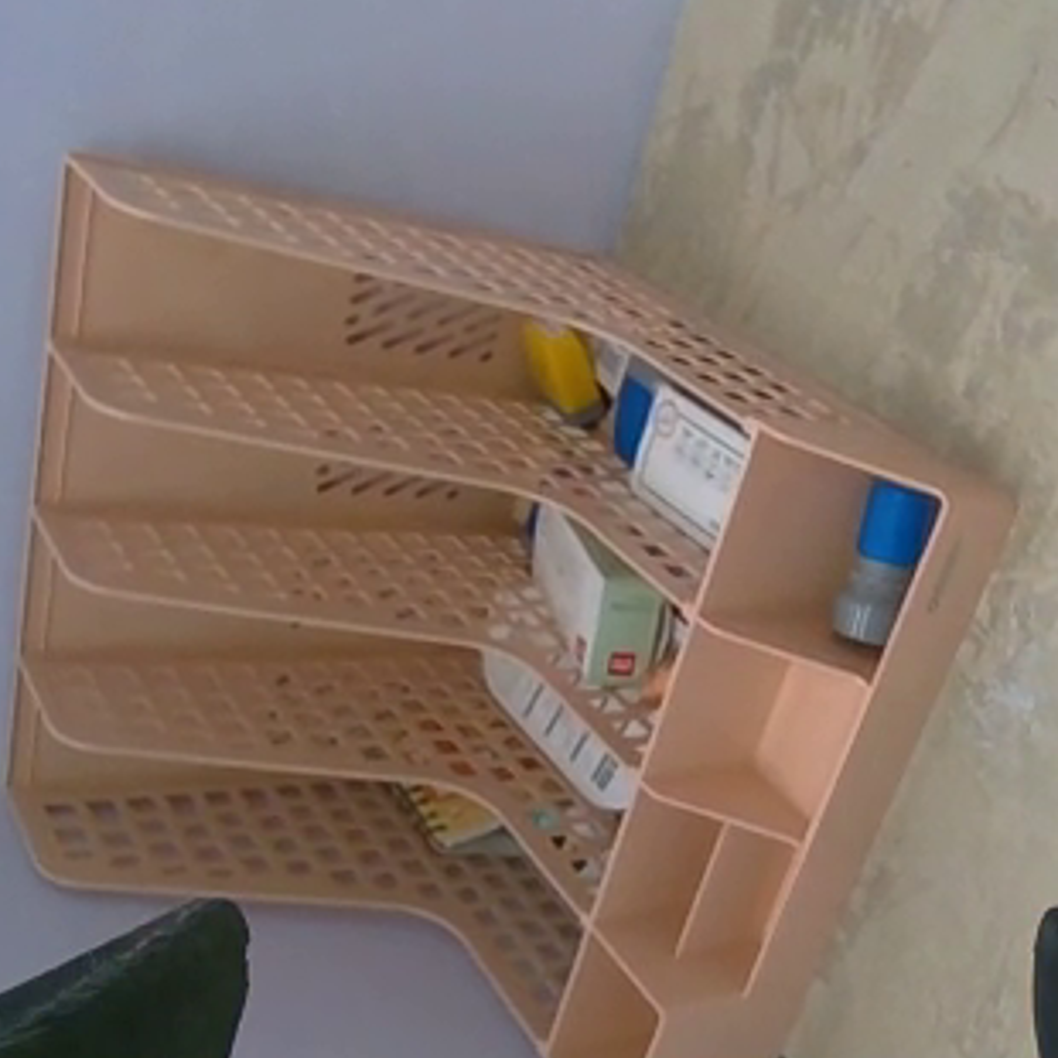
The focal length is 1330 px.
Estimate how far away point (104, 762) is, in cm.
70.0
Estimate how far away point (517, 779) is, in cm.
71.0
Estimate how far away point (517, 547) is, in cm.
76.0
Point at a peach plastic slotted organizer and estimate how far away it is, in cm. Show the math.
Location: (298, 441)
Endpoints: (39, 452), (879, 821)
Size in pixels = √((879 − 39)² + (821 − 452)²) = 917 px
Physical size ≈ 42.1 cm
Depth = focal length × physical size / size in pixels = 1330 × 42.1 / 917 = 61.1 cm
